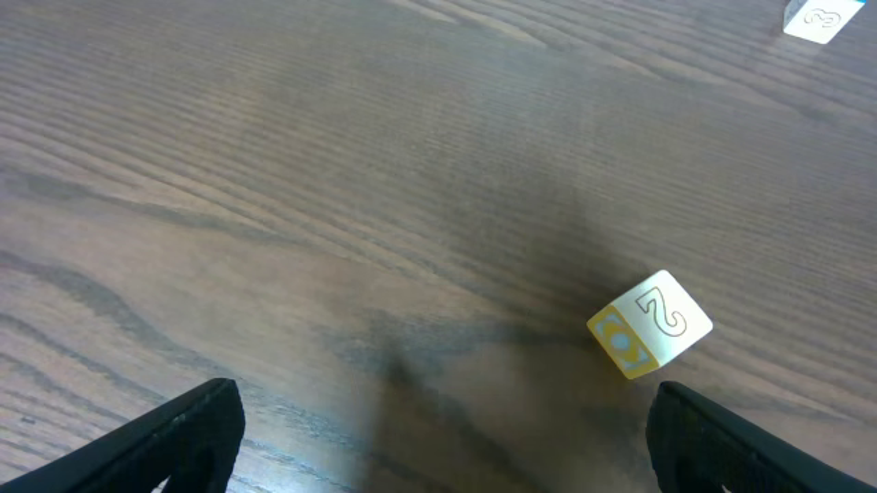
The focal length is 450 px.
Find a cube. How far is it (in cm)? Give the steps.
Pixel: (652, 322)
Edges: (608, 355), (689, 296)
Size in the image = sqrt((689 - 608)**2 + (355 - 296)**2) = 100 px
Real size ~ 4.0 cm
Depth = focal length * real size / size in the image = 450 * 4.0 / 100 = 18.0 cm
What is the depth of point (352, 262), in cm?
21.1
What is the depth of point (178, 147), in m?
0.23
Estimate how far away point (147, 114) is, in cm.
24.4
